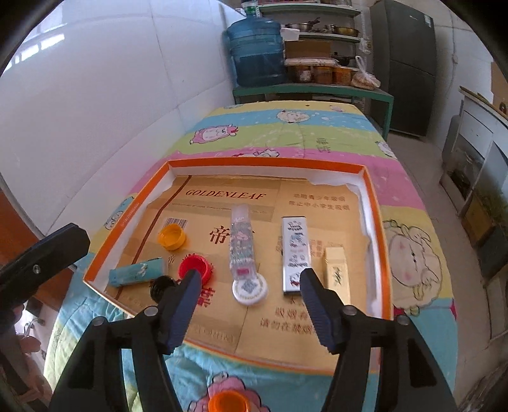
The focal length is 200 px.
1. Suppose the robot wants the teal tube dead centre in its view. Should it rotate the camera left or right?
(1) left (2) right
1
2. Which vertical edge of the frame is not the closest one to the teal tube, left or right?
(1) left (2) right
2
